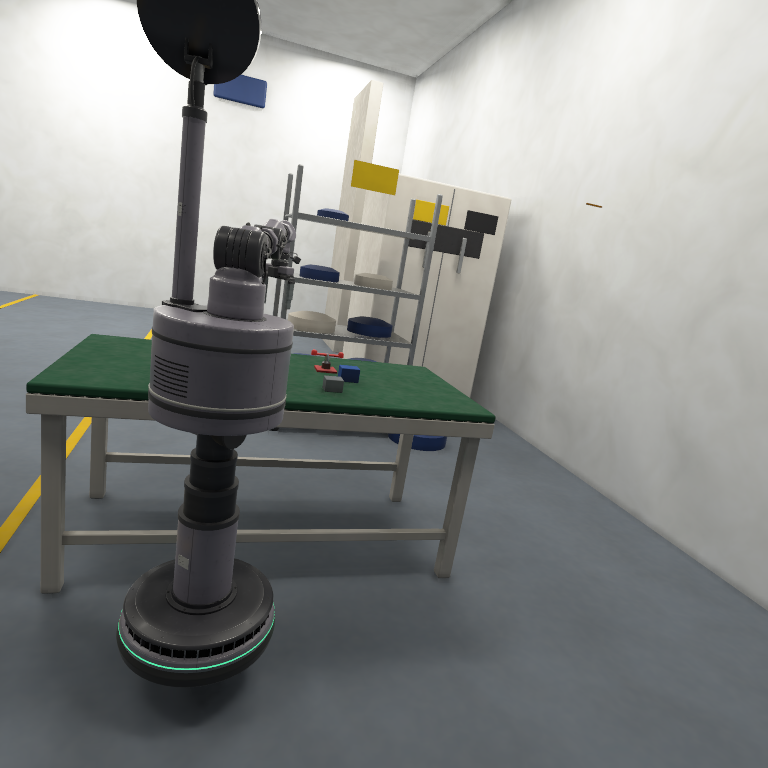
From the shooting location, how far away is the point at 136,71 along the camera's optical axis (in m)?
6.82

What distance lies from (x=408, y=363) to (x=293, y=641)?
229.5 centimetres

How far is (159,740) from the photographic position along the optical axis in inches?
52.63

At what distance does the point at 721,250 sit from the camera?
277.3cm

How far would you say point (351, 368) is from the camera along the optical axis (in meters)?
2.16

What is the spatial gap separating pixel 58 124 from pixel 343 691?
789.5cm

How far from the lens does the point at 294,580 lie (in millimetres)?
2056

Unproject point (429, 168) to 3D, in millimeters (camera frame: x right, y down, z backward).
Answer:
(614, -2907, -6981)

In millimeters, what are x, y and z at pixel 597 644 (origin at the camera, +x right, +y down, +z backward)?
(816, 995, -1978)

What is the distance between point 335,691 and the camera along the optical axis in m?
1.57

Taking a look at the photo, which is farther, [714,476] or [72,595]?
[714,476]

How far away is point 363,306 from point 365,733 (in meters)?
3.62

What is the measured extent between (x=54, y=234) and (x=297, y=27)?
426.5 centimetres

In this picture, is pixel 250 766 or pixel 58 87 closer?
pixel 250 766

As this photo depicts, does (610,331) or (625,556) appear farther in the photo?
(610,331)

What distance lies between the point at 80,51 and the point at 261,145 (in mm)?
2412

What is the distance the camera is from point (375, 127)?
19.850 feet

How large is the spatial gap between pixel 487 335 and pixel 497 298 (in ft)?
1.23

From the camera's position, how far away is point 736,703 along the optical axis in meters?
1.80

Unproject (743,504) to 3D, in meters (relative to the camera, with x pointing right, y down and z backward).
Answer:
(1.770, 0.593, -2.548)

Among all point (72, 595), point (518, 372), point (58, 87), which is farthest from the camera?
point (58, 87)

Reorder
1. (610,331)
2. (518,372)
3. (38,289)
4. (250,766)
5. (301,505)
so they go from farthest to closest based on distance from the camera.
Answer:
(38,289) > (518,372) > (610,331) > (301,505) > (250,766)

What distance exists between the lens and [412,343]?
3.71 meters
